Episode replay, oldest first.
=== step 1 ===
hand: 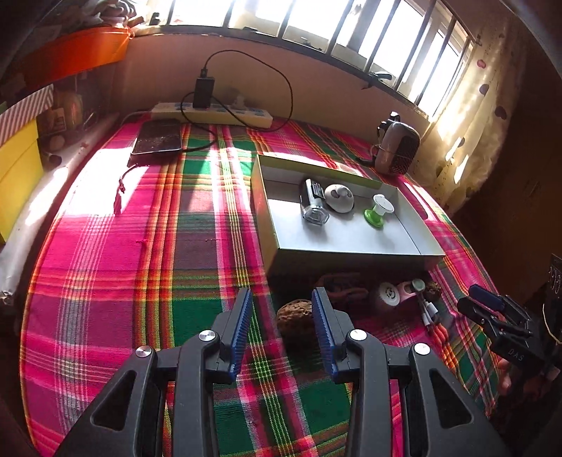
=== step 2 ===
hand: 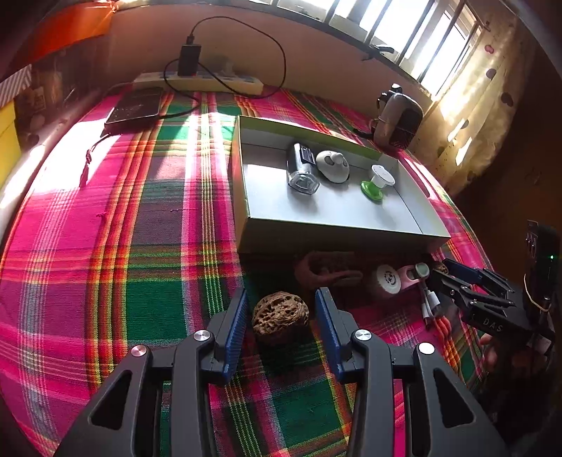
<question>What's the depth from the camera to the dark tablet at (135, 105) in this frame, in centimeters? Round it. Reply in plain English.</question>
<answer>The dark tablet at (135, 105) is at a depth of 21 cm.</answer>
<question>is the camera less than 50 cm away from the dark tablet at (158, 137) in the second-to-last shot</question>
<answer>Yes</answer>
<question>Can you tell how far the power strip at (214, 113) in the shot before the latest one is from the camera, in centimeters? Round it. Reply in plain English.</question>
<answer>The depth of the power strip at (214, 113) in the shot before the latest one is 36 cm.</answer>
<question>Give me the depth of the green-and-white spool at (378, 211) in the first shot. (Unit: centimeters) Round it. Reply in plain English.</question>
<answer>The green-and-white spool at (378, 211) in the first shot appears at a camera distance of 27 cm.</answer>
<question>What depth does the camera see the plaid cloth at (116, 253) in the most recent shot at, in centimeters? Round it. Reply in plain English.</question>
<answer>The estimated depth of the plaid cloth at (116, 253) in the most recent shot from the camera is 11 cm.</answer>
